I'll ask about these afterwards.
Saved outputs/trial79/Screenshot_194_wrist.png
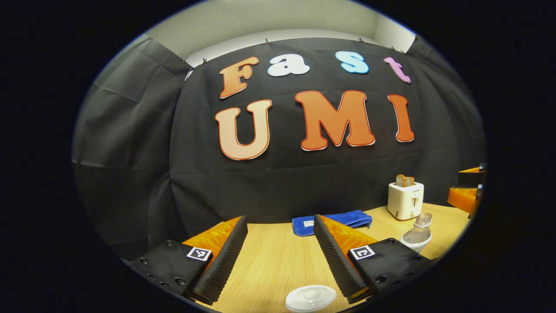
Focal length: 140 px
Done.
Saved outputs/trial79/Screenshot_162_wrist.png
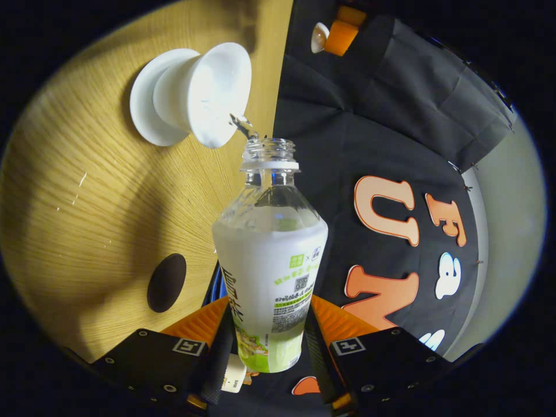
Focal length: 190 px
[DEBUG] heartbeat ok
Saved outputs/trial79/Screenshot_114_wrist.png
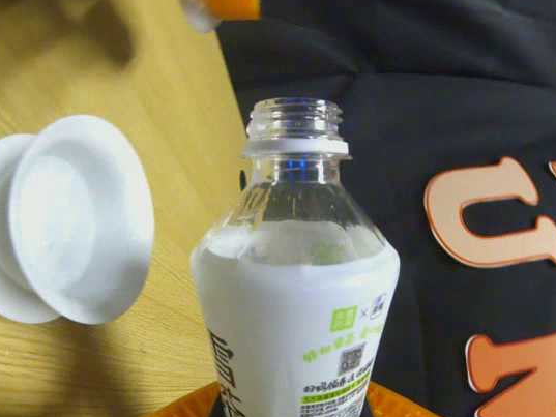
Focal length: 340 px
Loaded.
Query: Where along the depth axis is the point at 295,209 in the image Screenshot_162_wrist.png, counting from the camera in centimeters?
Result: about 8.5 cm
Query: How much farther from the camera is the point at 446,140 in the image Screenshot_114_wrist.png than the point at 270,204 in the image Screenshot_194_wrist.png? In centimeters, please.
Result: 9.7 cm
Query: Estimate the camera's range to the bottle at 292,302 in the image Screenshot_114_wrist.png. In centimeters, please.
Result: about 7.1 cm
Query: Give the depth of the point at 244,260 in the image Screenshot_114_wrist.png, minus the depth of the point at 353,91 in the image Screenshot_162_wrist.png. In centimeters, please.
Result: -56.0 cm
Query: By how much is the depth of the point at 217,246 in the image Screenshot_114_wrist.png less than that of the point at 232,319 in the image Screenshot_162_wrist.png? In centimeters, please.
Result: 2.3 cm
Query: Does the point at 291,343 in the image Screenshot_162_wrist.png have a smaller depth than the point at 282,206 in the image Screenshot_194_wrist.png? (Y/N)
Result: Y
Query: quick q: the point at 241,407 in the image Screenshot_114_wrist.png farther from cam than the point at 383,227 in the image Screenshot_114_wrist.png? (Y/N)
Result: N
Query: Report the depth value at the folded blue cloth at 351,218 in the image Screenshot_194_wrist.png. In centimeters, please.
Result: about 48.9 cm
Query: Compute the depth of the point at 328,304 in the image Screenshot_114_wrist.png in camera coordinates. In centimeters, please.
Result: about 7.1 cm
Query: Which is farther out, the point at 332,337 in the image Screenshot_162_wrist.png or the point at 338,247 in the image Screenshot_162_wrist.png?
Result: the point at 338,247 in the image Screenshot_162_wrist.png
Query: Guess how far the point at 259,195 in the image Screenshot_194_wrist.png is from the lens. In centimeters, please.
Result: about 64.6 cm
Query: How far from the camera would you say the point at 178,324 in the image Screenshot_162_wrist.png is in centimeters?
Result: about 8.0 cm
